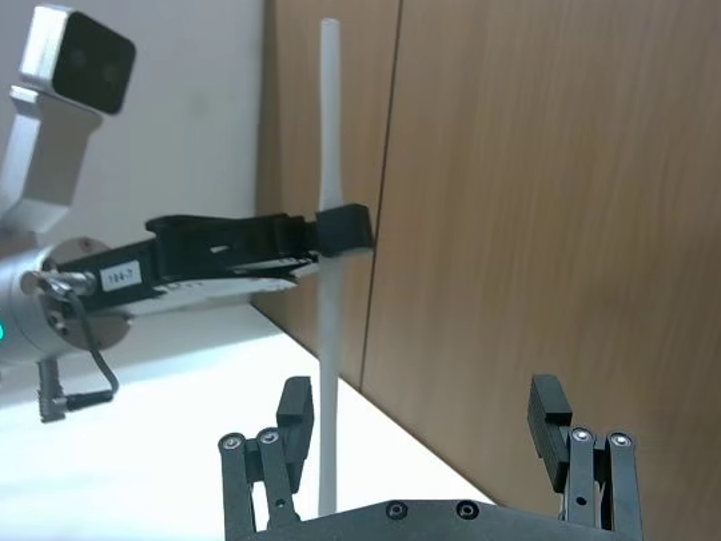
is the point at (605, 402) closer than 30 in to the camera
yes
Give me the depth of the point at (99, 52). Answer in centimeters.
26.7 cm from the camera.
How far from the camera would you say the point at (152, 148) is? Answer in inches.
About 32.4 in.
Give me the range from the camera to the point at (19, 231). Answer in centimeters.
Close to 27.8 cm.
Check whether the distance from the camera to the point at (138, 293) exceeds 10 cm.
yes
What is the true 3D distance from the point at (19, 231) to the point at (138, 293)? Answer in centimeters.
10.4 cm or so.
